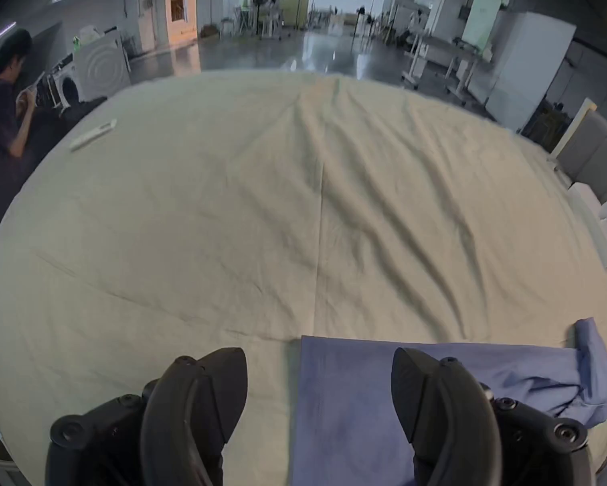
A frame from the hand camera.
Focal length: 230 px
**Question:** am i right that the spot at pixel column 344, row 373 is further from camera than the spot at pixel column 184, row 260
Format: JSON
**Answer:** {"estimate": false}

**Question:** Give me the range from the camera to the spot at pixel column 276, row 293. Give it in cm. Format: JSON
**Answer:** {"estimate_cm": 20}

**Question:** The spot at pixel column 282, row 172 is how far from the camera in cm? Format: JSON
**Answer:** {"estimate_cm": 29}

